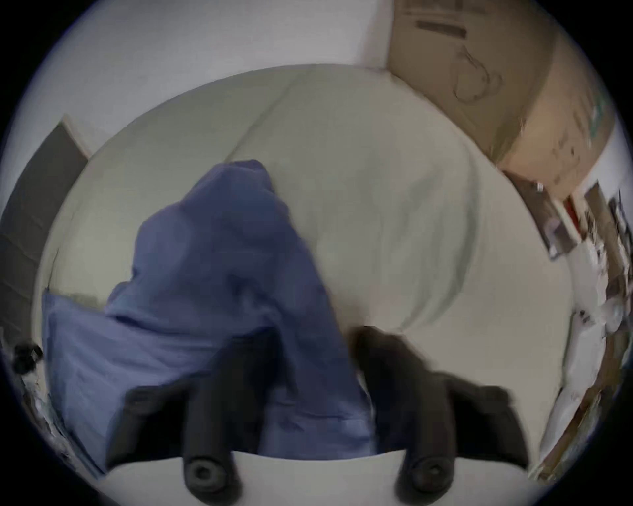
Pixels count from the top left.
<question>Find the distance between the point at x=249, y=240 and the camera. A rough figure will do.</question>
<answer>5 inches</answer>
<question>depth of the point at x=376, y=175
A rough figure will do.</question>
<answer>6 inches</answer>
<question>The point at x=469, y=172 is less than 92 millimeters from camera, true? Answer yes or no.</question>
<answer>No</answer>
